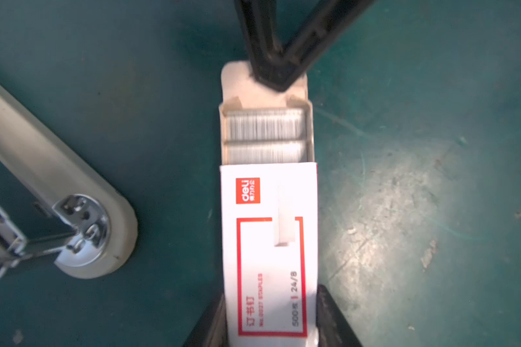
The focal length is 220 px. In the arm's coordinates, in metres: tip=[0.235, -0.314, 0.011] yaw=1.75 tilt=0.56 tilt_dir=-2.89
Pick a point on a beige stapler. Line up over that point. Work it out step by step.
Beige stapler: pixel (47, 162)
Spot straight below the gripper: (268, 289)
Gap right in the image ≈ -0.098 m
Gap up in the image ≈ 0.051 m
Image right, in the arm's axes = (cos(yaw), sin(yaw)) = (cos(1.75), sin(1.75)) = (-0.178, 0.984)
Image up, in the arm's axes = (-sin(yaw), cos(yaw)) = (-0.984, -0.178)
Move = gap right × image right + gap up × image up = -0.098 × (-0.178, 0.984) + 0.051 × (-0.984, -0.178) = (-0.033, -0.106) m
Target = tip + move = (0.235, -0.314) + (-0.033, -0.106) = (0.202, -0.420) m
Distance to move = √((-0.033)² + (-0.106)²) = 0.111 m
Lined up already (within 0.02 m)? 0.111 ≥ 0.02, so no
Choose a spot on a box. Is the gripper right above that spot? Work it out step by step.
Box: pixel (268, 253)
Spot straight below the gripper: (268, 289)
Gap right in the image ≈ 0.000 m
Gap up in the image ≈ 0.018 m
Image right, in the arm's axes = (cos(yaw), sin(yaw)) = (cos(1.75), sin(1.75)) = (-0.178, 0.984)
Image up, in the arm's axes = (-sin(yaw), cos(yaw)) = (-0.984, -0.178)
Move = gap right × image right + gap up × image up = 0.000 × (-0.178, 0.984) + 0.018 × (-0.984, -0.178) = (-0.018, -0.003) m
Target = tip + move = (0.235, -0.314) + (-0.018, -0.003) = (0.217, -0.317) m
Distance to move = √((-0.018)² + (-0.003)²) = 0.018 m
Lined up (within 0.02 m)? 0.018 < 0.02, so yes
